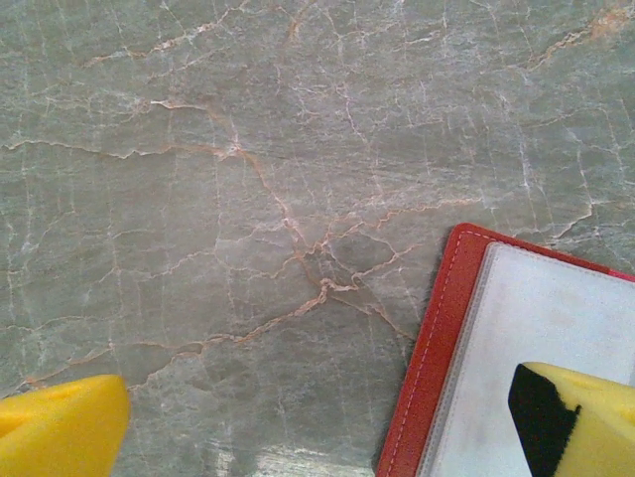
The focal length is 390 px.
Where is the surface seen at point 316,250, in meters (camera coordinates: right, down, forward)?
(0.001, 0.004, 0.153)

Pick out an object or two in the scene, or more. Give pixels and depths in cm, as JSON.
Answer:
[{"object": "wallet", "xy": [536, 318], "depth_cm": 13.9}]

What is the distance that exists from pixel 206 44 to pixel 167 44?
0.02 m

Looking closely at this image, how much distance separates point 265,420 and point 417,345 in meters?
0.07

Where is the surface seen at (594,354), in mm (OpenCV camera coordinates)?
(100, 41, 137)

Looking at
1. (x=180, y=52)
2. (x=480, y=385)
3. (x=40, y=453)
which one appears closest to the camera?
(x=40, y=453)

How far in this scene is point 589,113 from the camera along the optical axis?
0.493ft

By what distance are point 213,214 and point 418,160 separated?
8.4 cm

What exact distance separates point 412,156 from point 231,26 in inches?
3.62

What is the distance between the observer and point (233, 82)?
6.27 inches

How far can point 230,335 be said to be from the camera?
0.502 feet

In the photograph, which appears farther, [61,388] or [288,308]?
[288,308]

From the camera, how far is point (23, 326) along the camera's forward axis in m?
0.16

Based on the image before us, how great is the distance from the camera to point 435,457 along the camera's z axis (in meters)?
0.14

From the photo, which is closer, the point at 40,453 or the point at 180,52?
the point at 40,453

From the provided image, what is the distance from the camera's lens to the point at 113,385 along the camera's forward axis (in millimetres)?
89

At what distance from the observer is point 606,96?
0.15 metres

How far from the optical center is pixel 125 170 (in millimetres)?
160
